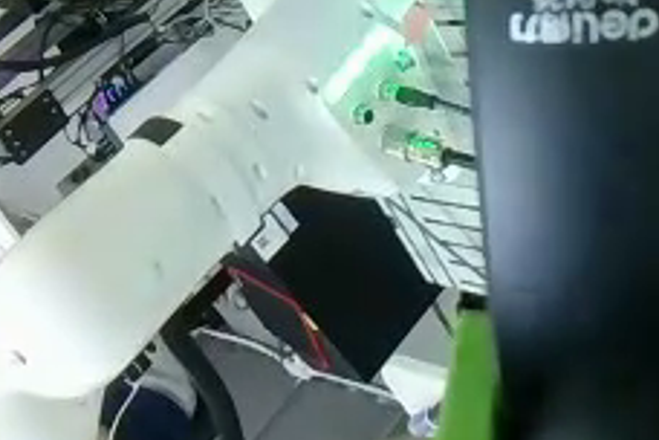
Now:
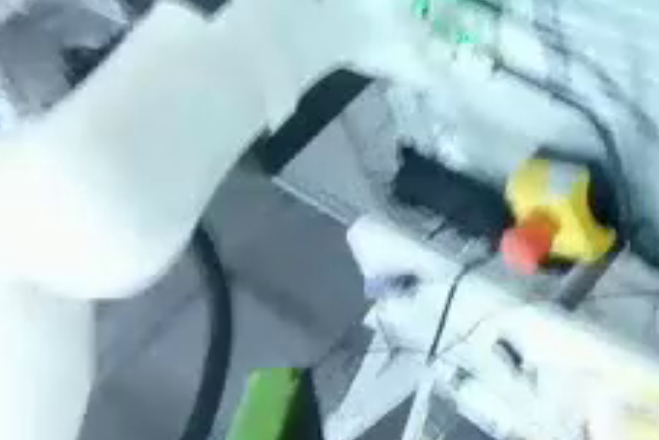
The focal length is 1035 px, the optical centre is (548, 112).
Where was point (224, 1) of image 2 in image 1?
[176, 128]
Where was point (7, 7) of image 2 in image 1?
hidden
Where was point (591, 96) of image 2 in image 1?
hidden
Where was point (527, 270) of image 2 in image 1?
hidden
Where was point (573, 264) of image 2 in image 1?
hidden
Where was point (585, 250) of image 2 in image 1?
hidden
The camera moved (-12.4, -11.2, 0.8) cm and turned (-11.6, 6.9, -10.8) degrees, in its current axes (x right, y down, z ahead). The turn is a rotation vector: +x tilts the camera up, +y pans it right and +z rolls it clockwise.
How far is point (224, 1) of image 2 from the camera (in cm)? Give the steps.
Match in image 1: (176, 128)
Lens distortion: too large to triangulate
Estimated depth ≈ 65.7 cm
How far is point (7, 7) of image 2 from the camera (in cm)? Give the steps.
Match in image 1: hidden, so can't triangulate
Estimated depth ≈ 211.2 cm
